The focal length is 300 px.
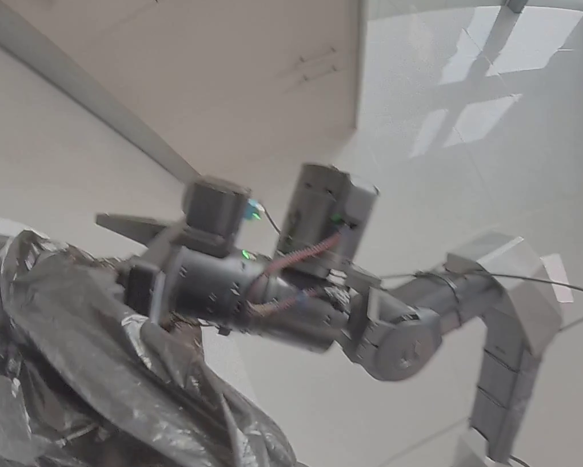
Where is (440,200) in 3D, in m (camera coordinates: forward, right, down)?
(1.144, 0.594, -0.154)

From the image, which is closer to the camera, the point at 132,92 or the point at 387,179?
the point at 132,92

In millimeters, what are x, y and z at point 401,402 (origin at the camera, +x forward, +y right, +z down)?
(976, 438, 628)

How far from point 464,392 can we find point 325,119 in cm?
119.4

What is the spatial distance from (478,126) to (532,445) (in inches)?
55.25

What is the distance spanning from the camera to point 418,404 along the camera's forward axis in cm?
96.6

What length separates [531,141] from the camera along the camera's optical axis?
3.787 feet

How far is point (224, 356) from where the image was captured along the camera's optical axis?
0.957 m

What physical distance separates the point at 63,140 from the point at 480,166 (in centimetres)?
143.0

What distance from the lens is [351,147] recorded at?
1.244 m

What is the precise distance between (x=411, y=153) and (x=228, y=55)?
80.3 centimetres

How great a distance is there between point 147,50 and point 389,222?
3.168 feet

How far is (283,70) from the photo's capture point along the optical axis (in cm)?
86.5

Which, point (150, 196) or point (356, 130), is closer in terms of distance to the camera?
point (150, 196)

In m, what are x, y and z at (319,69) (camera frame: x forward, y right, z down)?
(0.901, 0.087, -0.513)

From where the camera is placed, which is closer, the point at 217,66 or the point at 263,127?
the point at 217,66

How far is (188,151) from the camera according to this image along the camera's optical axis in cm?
106.0

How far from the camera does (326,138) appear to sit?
1.267 meters

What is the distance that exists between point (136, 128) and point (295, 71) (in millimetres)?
529

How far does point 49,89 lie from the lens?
0.597 m

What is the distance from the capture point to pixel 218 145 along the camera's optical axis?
3.594 ft
